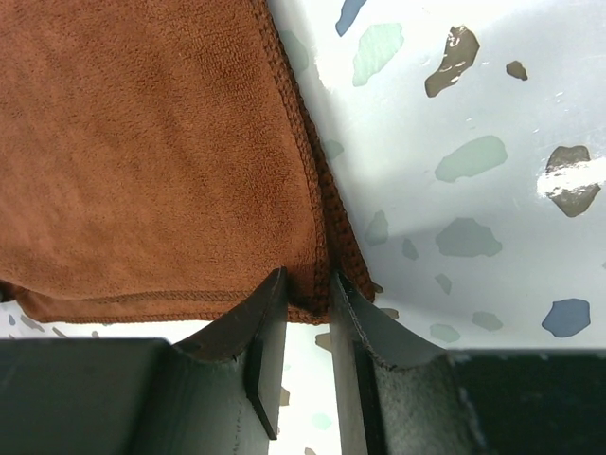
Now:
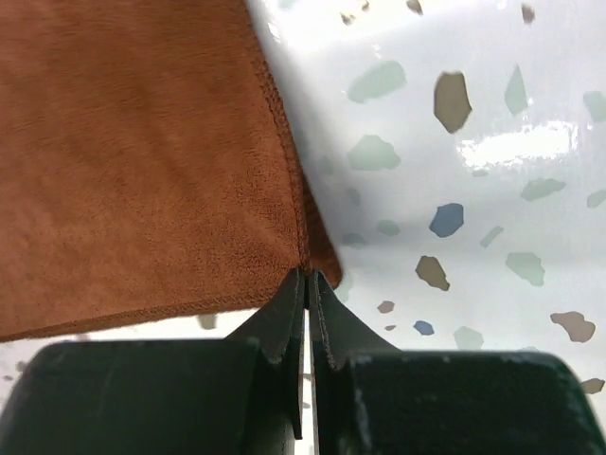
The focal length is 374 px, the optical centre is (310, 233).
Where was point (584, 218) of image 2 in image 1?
out of view
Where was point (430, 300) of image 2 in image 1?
hidden
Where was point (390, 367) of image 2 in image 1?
on the gripper
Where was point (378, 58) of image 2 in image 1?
[472, 133]
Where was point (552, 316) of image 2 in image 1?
out of view
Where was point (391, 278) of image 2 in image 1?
hidden
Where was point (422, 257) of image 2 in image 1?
hidden
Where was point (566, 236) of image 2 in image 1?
out of view
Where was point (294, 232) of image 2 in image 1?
moved
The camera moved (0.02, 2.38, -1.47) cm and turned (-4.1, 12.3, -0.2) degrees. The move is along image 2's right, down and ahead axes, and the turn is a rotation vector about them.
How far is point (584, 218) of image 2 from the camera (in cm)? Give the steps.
Same point in image 1: out of view, so can't triangulate
Depth ~ 13.6 cm
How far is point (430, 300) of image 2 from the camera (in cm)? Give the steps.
Same point in image 1: hidden, so can't triangulate
Depth ~ 16.9 cm
